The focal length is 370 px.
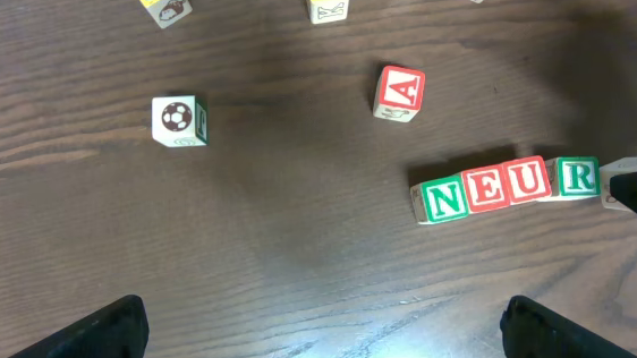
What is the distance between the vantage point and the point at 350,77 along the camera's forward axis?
293 mm

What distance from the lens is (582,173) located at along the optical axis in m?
0.25

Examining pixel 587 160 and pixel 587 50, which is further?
pixel 587 50

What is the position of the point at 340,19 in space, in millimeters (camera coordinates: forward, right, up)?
(298, 18, 128)

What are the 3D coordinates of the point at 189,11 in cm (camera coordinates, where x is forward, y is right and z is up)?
(29.9, -10.4, 13.5)

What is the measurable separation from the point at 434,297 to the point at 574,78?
0.21 metres

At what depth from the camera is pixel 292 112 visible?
11.37 inches

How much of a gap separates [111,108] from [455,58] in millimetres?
275

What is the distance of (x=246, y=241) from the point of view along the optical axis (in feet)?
0.90

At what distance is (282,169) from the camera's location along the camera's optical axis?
0.927 feet

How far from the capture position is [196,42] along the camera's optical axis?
0.971 feet

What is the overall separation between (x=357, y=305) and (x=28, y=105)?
0.30 meters

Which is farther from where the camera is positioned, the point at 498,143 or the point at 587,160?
the point at 498,143

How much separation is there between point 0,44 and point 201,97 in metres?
0.17

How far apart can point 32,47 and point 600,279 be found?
47.8 centimetres

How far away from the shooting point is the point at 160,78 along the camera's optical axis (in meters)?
0.29

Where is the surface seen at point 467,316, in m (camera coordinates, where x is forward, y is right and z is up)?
(0.269, 0.111, -0.102)

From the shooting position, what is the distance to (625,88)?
29.5cm

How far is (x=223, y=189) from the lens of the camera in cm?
28.0

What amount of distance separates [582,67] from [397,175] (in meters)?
0.18

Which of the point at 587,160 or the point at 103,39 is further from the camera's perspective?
the point at 103,39
